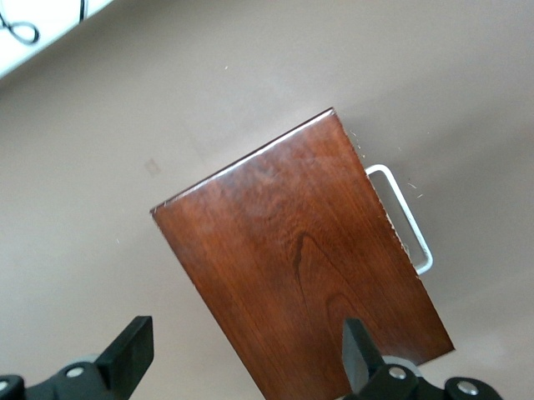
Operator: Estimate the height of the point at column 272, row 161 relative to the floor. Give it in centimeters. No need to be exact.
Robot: Its height is 21 cm.
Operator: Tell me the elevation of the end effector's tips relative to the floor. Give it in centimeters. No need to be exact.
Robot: The drop is 44 cm.
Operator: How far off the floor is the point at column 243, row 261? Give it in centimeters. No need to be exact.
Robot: It's 21 cm up.
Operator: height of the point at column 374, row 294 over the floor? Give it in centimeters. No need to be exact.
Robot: Its height is 21 cm.
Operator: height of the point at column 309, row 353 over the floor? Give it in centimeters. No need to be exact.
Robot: It's 21 cm up.
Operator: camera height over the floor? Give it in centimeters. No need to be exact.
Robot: The camera is at 59 cm.
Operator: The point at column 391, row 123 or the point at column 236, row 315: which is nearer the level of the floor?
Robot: It's the point at column 391, row 123.
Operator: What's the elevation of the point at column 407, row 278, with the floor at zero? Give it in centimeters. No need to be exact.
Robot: Its height is 21 cm.
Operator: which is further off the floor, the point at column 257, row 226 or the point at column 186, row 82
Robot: It's the point at column 257, row 226.
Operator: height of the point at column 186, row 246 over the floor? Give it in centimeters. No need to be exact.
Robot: It's 21 cm up.
